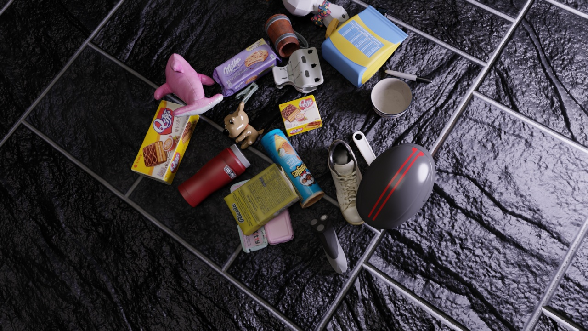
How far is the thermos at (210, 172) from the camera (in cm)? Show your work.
Edge pixels: (183, 198), (242, 153)
True size across the view: about 21.1 cm
Size in the image = sqrt((242 - 183)^2 + (198 - 153)^2) = 74 px
Focal length: about 420 px
Depth = focal length * true size / size in the image = 420 * 21.1 / 74 = 119.8 cm
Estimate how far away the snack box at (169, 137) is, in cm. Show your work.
Edge pixels: (180, 105), (148, 177)
True size across the view: about 23.3 cm
Size in the image = sqrt((180 - 148)^2 + (177 - 105)^2) = 79 px
Depth = focal length * true size / size in the image = 420 * 23.3 / 79 = 123.9 cm
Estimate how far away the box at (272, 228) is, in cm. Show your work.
Edge pixels: (247, 180), (264, 248)
True size across the view: about 19.3 cm
Size in the image = sqrt((264 - 247)^2 + (248 - 180)^2) = 70 px
Depth = focal length * true size / size in the image = 420 * 19.3 / 70 = 115.8 cm
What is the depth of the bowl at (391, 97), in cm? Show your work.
Edge pixels: (370, 97), (412, 97)
True size across the view: about 11.9 cm
Size in the image = 412 - 370 = 42 px
Depth = focal length * true size / size in the image = 420 * 11.9 / 42 = 119.0 cm
